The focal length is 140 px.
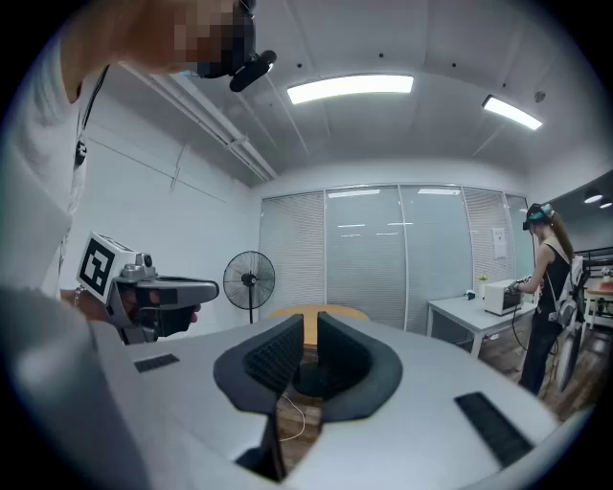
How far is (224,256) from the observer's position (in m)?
1.807

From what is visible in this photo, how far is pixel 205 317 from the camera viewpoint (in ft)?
4.793

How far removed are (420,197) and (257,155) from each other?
92.78 inches

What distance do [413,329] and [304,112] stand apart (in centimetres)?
354.4

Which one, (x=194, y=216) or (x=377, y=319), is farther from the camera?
(x=377, y=319)

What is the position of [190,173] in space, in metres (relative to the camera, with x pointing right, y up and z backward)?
(-1.384, 0.831, -1.336)

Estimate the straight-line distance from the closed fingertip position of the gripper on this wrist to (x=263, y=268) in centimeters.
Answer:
190.6

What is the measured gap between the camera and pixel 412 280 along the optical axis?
1617 mm

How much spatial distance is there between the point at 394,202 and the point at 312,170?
1.306 m

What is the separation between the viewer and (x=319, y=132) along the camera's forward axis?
219.3cm

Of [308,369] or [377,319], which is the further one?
[377,319]

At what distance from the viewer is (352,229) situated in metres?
1.905

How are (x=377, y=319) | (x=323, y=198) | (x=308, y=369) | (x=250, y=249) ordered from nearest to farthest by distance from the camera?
(x=308, y=369)
(x=377, y=319)
(x=323, y=198)
(x=250, y=249)

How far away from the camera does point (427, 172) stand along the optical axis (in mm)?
1656

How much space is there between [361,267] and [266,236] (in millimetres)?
1485

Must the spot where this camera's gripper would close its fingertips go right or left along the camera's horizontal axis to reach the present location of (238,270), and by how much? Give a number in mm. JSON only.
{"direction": "left", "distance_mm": 896}

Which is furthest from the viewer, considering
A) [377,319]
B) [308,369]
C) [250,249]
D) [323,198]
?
[250,249]

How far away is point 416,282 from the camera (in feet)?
5.244

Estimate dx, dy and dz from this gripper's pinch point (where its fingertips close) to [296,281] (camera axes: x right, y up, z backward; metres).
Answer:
(-0.156, -0.490, -1.941)

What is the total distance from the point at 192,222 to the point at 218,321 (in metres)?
1.305

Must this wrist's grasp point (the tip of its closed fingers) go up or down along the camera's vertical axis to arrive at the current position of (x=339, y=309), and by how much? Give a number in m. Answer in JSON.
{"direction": "down", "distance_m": 0.708}

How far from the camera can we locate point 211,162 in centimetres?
162.1

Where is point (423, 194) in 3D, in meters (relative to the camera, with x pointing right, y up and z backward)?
(1.620, 0.692, -1.659)

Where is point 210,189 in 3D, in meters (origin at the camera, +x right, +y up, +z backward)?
(-1.273, 0.722, -1.626)

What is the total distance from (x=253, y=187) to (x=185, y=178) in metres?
1.269

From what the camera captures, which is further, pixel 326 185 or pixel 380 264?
pixel 326 185

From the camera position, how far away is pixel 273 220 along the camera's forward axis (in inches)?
88.80
